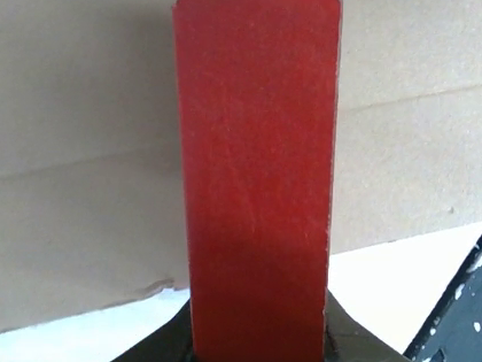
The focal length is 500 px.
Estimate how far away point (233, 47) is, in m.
0.068
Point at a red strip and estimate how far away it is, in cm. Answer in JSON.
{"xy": [259, 2], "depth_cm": 6.5}
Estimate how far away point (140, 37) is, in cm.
15.9
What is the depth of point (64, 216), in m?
0.179
